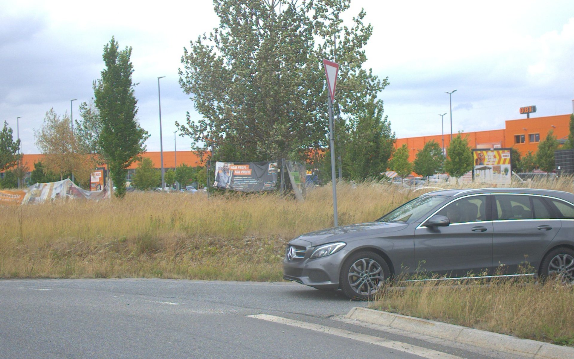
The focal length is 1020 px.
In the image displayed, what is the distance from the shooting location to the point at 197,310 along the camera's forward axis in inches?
476

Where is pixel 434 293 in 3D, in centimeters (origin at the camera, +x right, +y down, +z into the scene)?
(154, 121, 1062)

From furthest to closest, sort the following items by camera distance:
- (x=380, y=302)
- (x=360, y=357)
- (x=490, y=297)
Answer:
(x=380, y=302) > (x=490, y=297) > (x=360, y=357)

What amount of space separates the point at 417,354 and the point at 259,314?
3.08 metres

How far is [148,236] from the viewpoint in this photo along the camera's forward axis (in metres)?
21.4

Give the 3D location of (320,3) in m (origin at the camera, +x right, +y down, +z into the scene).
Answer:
(1.14, -5.51, 33.00)

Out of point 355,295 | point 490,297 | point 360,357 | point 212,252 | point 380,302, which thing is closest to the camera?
point 360,357

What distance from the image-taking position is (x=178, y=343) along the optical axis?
9.52 meters

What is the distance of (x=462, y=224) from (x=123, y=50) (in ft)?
90.2

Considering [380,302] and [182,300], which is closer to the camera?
[380,302]

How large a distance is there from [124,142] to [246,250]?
2063 centimetres

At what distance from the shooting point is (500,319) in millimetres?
9617

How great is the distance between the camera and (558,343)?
339 inches

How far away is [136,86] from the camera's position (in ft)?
133

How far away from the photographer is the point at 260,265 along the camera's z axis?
19.7 m

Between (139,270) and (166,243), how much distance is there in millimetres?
3794

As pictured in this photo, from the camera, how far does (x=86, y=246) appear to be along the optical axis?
70.0ft

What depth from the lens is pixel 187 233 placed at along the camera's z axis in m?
21.4

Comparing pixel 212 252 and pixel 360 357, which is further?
pixel 212 252

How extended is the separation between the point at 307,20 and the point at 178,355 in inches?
1059

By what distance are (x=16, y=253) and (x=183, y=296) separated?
860cm

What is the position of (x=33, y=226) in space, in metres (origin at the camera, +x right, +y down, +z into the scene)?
(-5.62, 1.12, 22.86)

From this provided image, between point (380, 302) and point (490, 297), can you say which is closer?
point (490, 297)
